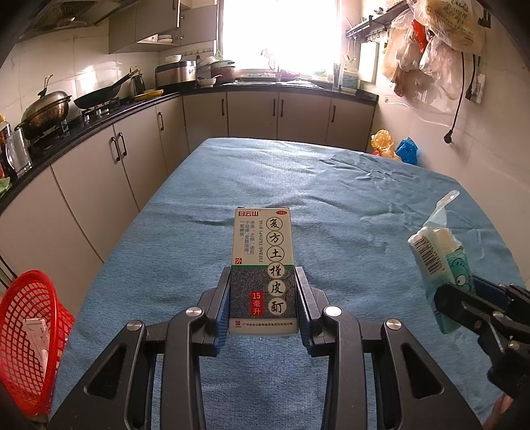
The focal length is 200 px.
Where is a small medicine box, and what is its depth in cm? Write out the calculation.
Location: (263, 265)
Opposite edges: (231, 271), (294, 271)
Size in pixels = 294 - 231 = 63 px
Actual size ≈ 3.5 cm
Distance from the camera = focal length × actual size / size in pixels = 200 × 3.5 / 63 = 11.1 cm
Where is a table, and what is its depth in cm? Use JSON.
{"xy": [298, 185], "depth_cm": 29.4}
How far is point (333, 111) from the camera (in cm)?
124.1
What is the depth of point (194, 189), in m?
0.28
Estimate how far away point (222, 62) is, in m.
1.34
